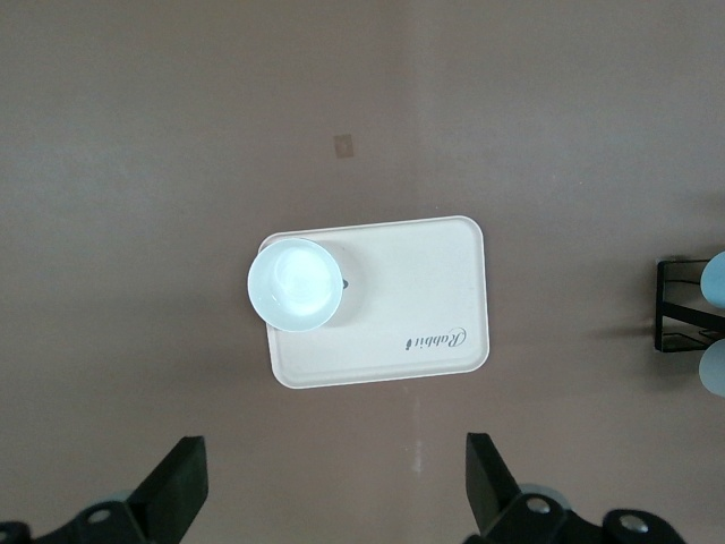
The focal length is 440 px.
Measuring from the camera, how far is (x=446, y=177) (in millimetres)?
593

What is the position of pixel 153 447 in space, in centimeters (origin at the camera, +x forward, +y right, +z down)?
(63.7, -31.1, 24.9)

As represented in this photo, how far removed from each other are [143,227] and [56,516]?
0.46m

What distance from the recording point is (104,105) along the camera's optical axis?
1.878 feet

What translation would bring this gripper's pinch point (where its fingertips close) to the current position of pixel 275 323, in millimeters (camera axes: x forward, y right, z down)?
(396, -105, -3)

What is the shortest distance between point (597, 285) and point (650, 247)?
90 millimetres

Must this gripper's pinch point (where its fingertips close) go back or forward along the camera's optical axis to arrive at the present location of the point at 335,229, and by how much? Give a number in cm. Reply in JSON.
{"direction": "forward", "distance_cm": 43.4}

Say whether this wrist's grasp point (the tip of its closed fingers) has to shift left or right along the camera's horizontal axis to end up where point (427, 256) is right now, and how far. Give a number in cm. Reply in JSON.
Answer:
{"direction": "right", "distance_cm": 9.5}

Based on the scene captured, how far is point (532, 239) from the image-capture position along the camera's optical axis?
0.61 meters

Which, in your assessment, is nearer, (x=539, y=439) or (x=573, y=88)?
(x=573, y=88)

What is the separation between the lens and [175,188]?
588mm

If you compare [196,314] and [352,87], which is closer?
[352,87]

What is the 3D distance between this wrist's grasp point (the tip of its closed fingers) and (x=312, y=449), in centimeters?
51.9

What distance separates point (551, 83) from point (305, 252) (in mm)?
395

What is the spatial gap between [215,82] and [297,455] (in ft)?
1.74

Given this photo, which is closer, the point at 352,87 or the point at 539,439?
the point at 352,87

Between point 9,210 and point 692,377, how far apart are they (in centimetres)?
99.1

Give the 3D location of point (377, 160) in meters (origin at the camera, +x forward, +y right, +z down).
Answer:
(0.588, 0.016, -0.156)

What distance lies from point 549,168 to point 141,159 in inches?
21.68

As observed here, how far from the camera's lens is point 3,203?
0.59m

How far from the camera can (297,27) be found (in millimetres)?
563

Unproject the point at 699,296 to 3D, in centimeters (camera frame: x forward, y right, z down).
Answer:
(61.6, 47.2, 2.8)

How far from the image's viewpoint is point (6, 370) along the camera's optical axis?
61.8 centimetres

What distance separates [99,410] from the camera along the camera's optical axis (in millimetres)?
629

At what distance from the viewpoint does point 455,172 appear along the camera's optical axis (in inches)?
23.31
